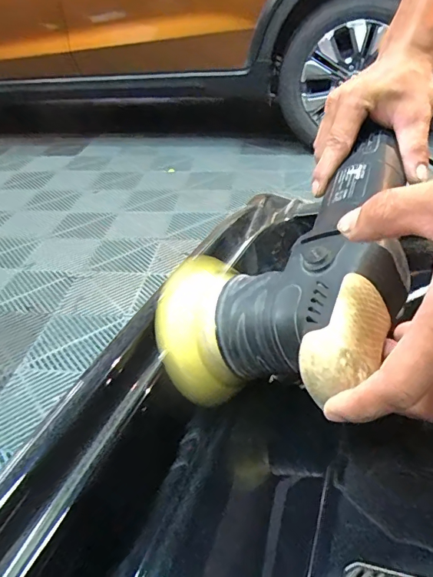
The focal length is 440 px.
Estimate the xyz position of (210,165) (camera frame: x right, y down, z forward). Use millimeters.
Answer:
(-23, -496, 1784)

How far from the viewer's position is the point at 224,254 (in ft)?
1.494

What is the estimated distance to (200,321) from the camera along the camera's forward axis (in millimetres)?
311

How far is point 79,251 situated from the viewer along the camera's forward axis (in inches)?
52.36

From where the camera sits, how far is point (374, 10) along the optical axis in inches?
63.39

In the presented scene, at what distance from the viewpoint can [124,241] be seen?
1382 millimetres

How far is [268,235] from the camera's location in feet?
1.605

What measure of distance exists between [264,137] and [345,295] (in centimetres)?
177.3

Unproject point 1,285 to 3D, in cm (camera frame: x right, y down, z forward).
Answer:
(-58.1, -0.7, 119.6)

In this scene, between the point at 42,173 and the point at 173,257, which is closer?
the point at 173,257

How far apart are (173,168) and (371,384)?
1.742m

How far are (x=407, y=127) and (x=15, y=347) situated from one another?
935mm

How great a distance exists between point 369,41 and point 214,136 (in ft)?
2.288

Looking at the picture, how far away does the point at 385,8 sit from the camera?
5.282 ft

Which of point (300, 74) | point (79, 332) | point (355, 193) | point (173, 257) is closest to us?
point (355, 193)

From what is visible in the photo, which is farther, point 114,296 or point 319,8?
point 319,8

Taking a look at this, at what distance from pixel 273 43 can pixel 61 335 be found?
4.440 feet

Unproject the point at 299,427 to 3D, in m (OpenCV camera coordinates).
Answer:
(0.064, 0.108, 0.344)

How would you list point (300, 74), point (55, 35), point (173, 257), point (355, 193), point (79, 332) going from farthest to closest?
1. point (300, 74)
2. point (55, 35)
3. point (173, 257)
4. point (79, 332)
5. point (355, 193)

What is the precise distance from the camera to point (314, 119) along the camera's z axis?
1810 mm

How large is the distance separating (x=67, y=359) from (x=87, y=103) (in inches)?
65.22

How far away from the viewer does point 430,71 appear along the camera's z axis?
1.234 ft

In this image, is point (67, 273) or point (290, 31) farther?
point (290, 31)
